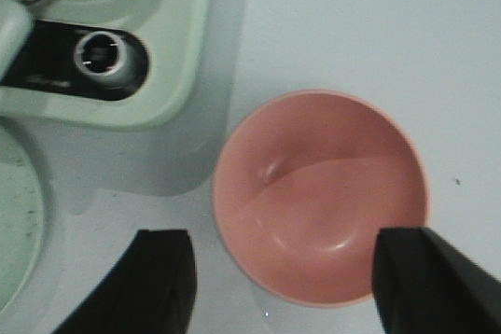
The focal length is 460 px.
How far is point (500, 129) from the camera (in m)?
0.346
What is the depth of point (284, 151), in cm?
33.7
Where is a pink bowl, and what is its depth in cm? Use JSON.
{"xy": [318, 197], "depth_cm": 33.4}
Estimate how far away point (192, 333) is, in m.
0.330
